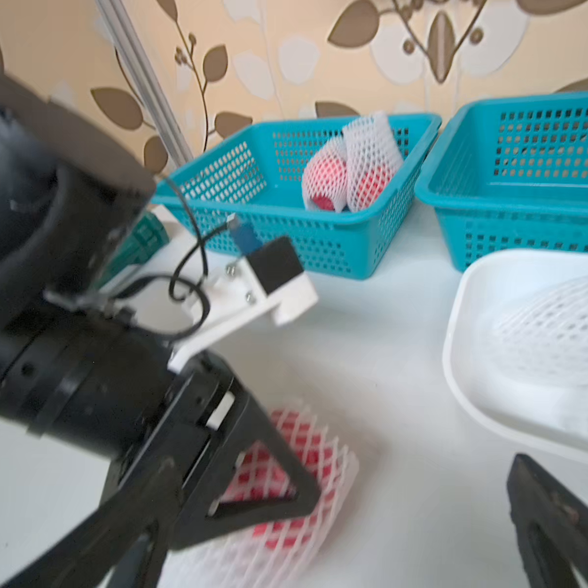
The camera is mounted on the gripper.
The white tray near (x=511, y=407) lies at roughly 0.25 m from the camera.
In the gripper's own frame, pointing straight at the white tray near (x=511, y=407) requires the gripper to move down.
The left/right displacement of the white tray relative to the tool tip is 0.13 m to the right.
